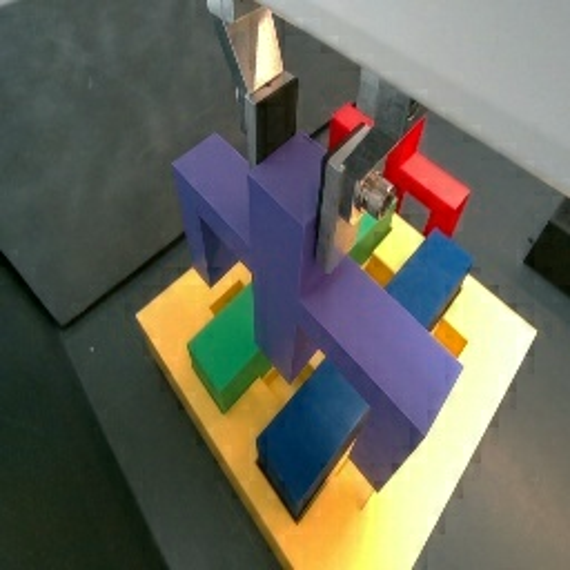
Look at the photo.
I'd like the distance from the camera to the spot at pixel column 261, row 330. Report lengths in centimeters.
19.7 centimeters.
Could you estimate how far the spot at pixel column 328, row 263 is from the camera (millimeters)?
134 millimeters.
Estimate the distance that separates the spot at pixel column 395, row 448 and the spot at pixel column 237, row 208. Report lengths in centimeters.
11.1 centimeters.
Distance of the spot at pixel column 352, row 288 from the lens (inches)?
6.1 inches.
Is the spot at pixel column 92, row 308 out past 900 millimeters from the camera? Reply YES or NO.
NO.
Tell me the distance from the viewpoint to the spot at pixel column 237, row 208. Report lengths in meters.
0.175 meters.
